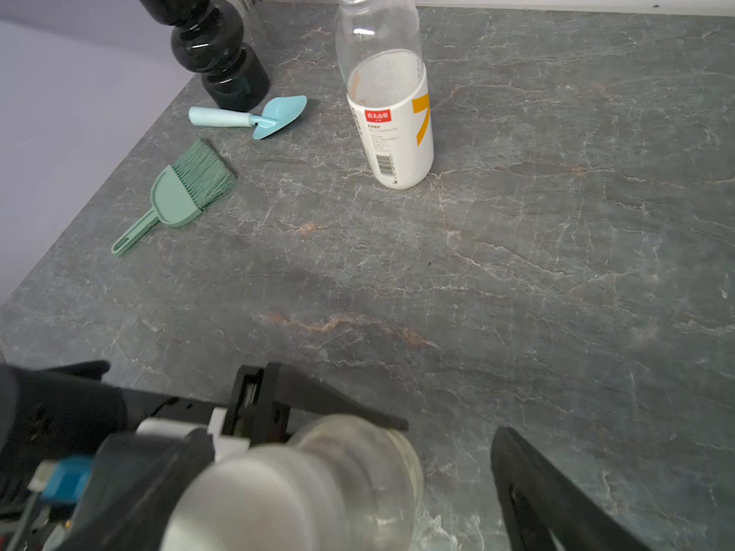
If the end effector should aim straight at the bottle at pixel (377, 26), what in-plane move is needed? A rough figure will do. Don't use digits.
sixteen millimetres right, then one hundred thirty-two millimetres up
